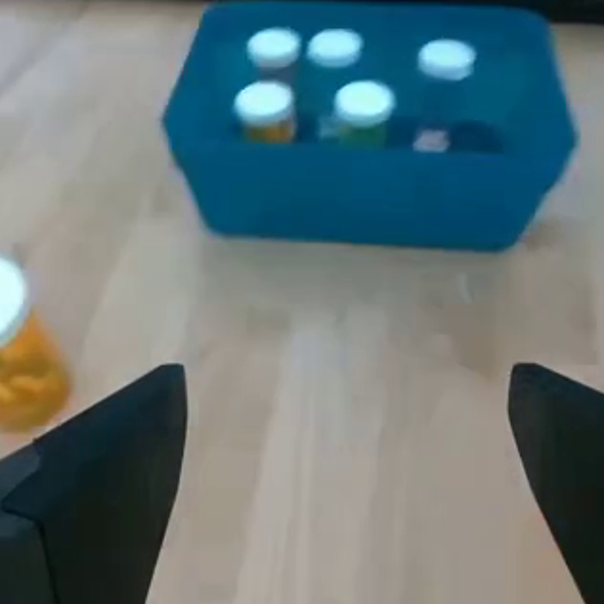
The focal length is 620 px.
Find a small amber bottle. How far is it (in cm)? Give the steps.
Pixel: (266, 98)
Opposite edges: (236, 111), (293, 111)
Apparent size = 293 − 236 = 57 px
Real size ≈ 2.7 cm
Distance = focal length × real size ÷ apparent size = 620 × 2.7 ÷ 57 = 29.4 cm
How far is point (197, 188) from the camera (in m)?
0.296
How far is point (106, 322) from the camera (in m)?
0.293
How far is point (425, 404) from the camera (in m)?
0.261
